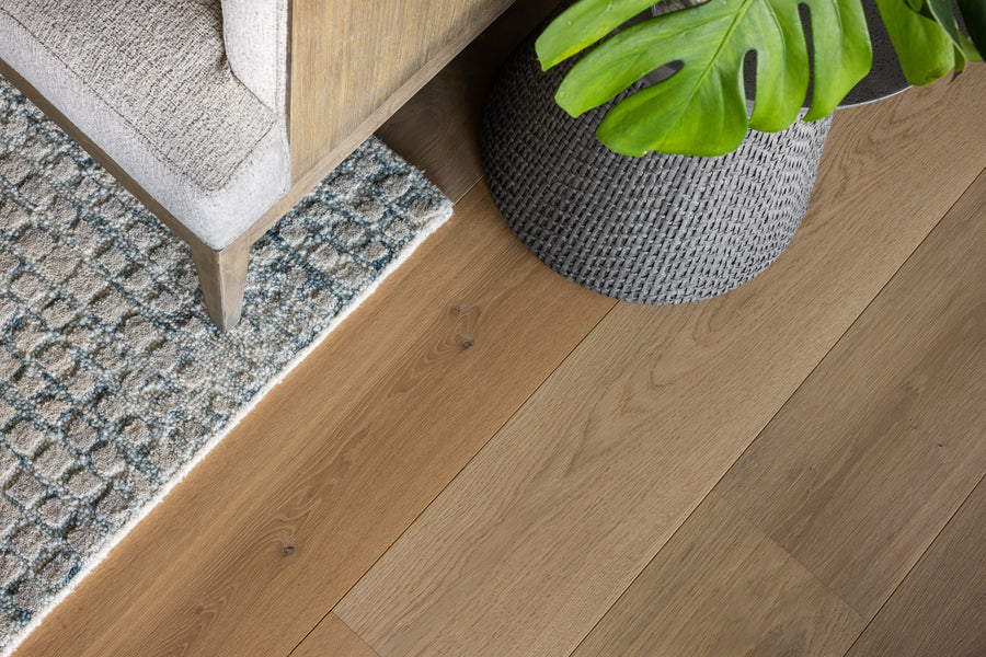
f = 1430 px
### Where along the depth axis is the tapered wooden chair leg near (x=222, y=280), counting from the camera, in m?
1.813 m

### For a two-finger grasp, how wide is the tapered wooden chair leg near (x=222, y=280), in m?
0.059 m

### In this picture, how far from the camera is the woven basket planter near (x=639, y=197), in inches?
75.3 in

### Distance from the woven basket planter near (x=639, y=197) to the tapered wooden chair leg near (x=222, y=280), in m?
0.557 m

